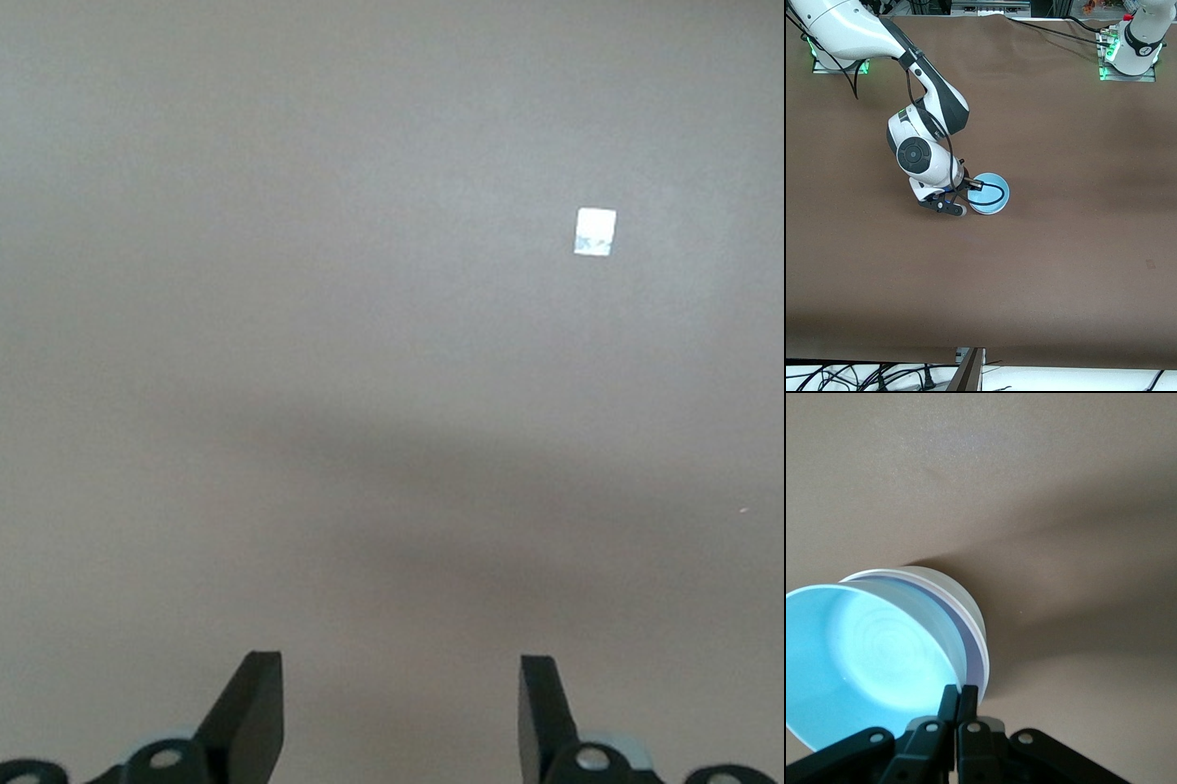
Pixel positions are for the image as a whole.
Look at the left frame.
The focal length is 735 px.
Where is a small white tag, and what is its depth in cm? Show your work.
Pixel: (593, 235)
Endpoints: (592, 255), (597, 207)
Span in the image = √((597 − 592)² + (255 − 207)²) = 48 px
Physical span ≈ 3.2 cm
Distance from the camera = focal length × physical span / span in the image = 735 × 3.2 / 48 = 49.0 cm
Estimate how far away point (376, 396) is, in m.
0.539
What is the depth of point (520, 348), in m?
0.521
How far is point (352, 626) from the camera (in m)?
0.572
